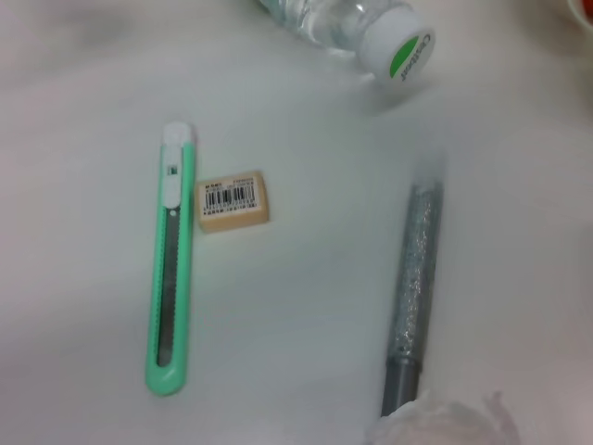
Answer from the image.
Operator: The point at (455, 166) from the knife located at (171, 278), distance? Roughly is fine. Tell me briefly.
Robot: Around 139 millimeters, point to point.
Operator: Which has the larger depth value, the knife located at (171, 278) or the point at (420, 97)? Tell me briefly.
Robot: The more distant is the point at (420, 97).
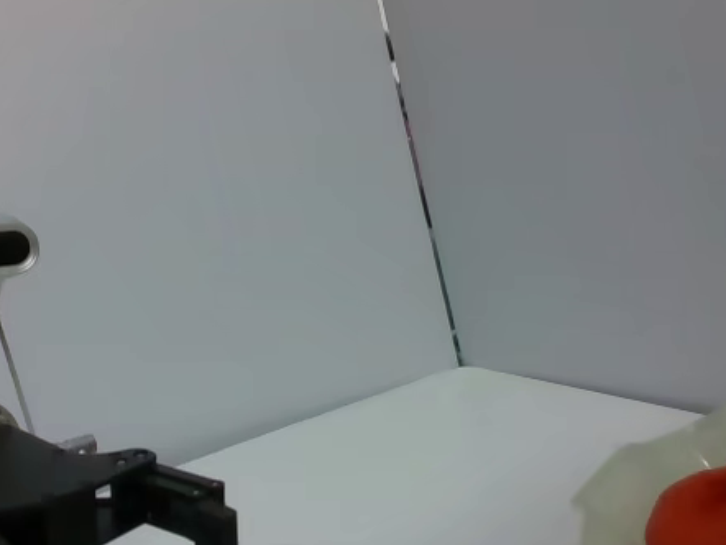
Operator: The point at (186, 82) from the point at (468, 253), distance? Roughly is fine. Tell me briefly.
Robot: Around 296 millimeters, point to point.
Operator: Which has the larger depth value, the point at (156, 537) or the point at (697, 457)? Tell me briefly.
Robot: The more distant is the point at (156, 537).
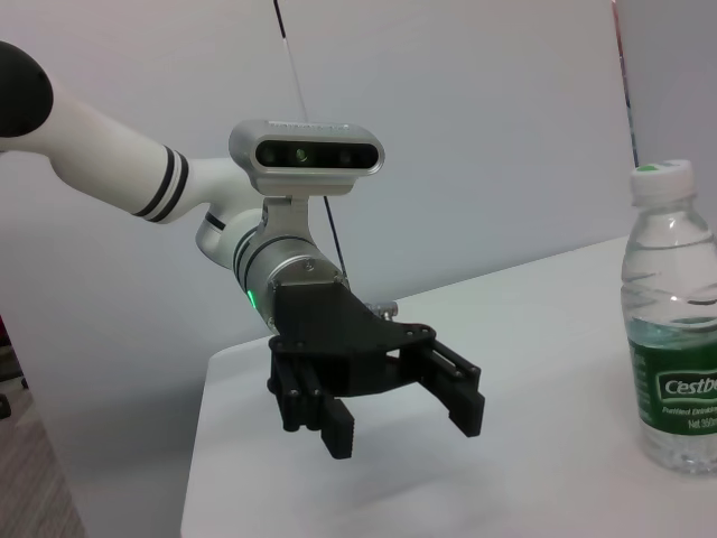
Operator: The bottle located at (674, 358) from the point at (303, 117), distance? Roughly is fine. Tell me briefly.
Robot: Around 557 millimeters, point to point.
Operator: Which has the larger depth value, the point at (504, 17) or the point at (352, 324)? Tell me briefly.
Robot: The more distant is the point at (504, 17).
